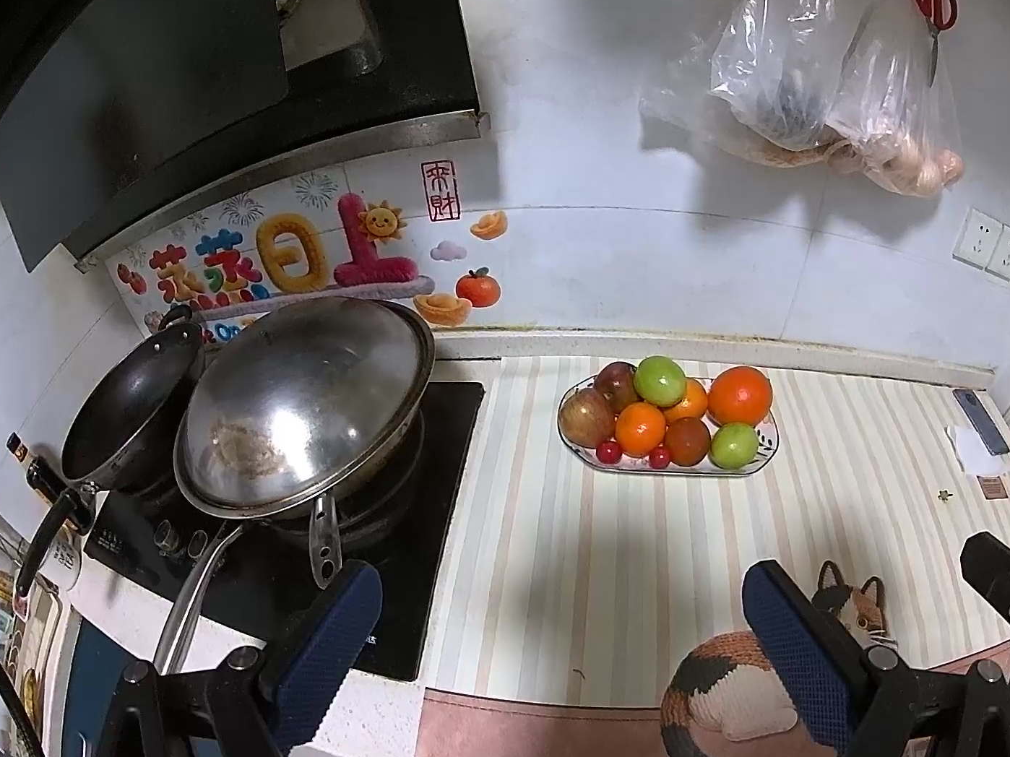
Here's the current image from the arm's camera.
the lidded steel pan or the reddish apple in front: the lidded steel pan
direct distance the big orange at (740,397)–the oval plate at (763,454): 7.5 cm
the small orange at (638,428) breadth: 6.0 cm
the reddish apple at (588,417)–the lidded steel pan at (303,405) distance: 29.3 cm
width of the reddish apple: 6.0 cm
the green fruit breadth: 6.1 cm
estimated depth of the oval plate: 49.5 cm
